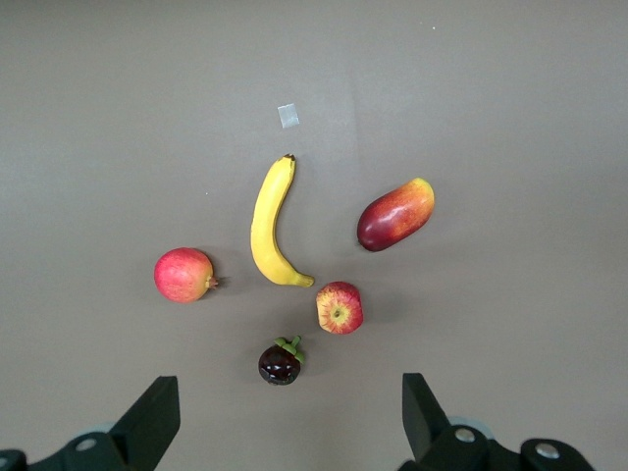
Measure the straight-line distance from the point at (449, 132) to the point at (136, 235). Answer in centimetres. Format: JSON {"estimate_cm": 47.7}
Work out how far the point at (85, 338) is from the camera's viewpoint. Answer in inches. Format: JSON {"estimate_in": 23.4}
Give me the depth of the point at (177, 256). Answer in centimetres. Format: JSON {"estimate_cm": 51.2}
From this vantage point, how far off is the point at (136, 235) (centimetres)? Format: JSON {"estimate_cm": 56.4}
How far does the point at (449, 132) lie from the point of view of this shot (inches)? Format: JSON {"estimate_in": 20.7}
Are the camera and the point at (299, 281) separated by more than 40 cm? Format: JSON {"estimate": true}
